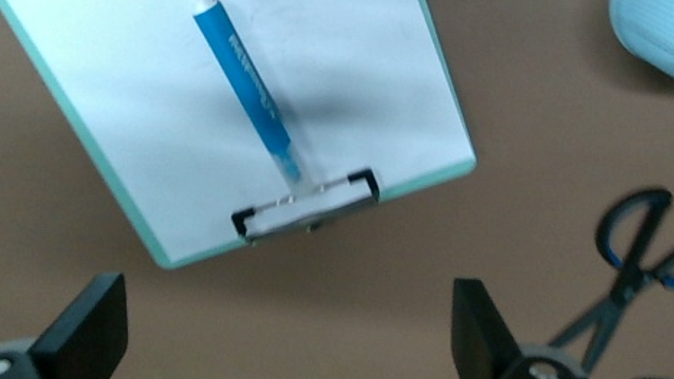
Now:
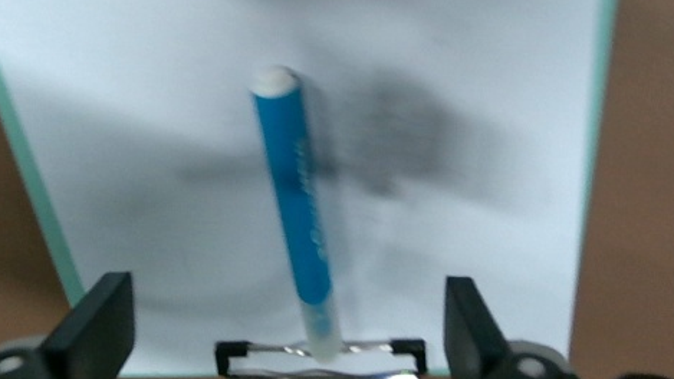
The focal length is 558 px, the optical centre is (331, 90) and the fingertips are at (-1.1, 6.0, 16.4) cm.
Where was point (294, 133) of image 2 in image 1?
[226, 32]
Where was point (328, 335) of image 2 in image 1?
[300, 178]
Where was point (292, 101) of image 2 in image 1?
[217, 10]
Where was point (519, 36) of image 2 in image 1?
out of view
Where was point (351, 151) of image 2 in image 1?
[270, 41]
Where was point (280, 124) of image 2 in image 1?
[214, 28]
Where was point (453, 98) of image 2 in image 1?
out of view
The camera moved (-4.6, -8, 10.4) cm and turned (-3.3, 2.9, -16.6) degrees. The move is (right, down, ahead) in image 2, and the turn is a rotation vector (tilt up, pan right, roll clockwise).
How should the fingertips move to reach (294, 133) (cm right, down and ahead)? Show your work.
In image 1: (226, 32)
Lens distortion: small
Without the rotation = (226, 32) rotated by (3.3, -2.9, 16.6) degrees = (222, -33)
Parallax in y = -33 - 133 = -166 px
Pixels from centre = -33 - 90 = -123 px
Depth = (focal length · move down - pixels from centre · move ahead) / parallax = (558 · (-8) - (-123) · 10.4) / (-166) = (-4464 - (-1279.2)) / (-166) = -3184.8 / (-166) = 19.2 cm
Right of the camera = (x - centre x) · depth / focal length = (294 - 331) · 19.2 / 558 = -1.3 cm
Down from the camera = (y - centre y) · depth / focal length = (133 - 90) · 19.2 / 558 = 1.5 cm
Offset = (right, down, depth) - fingertips = (-1.3, 1.5, 19.2) - (-1.1, 6.0, 16.4) = (-0.2, -4.5, 2.8) cm
Would the fingertips close on that exact spot? no
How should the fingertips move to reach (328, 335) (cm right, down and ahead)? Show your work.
In image 1: (300, 178)
Lens distortion: small
Without the rotation = (300, 178) rotated by (3.3, -2.9, 16.6) degrees = (253, 130)
Parallax in y = 130 - 335 = -205 px
Pixels from centre = 130 - 90 = 40 px
Depth = (focal length · move down - pixels from centre · move ahead) / parallax = (558 · (-8) - 40 · 10.4) / (-205) = (-4464 - 416) / (-205) = -4880 / (-205) = 23.8 cm
Right of the camera = (x - centre x) · depth / focal length = (328 - 331) · 23.8 / 558 = -0.1 cm
Down from the camera = (y - centre y) · depth / focal length = (335 - 90) · 23.8 / 558 = 10.4 cm
Offset = (right, down, depth) - fingertips = (-0.1, 10.4, 23.8) - (-1.1, 6.0, 16.4) = (1.0, 4.4, 7.4) cm
Would the fingertips close on that exact spot? no
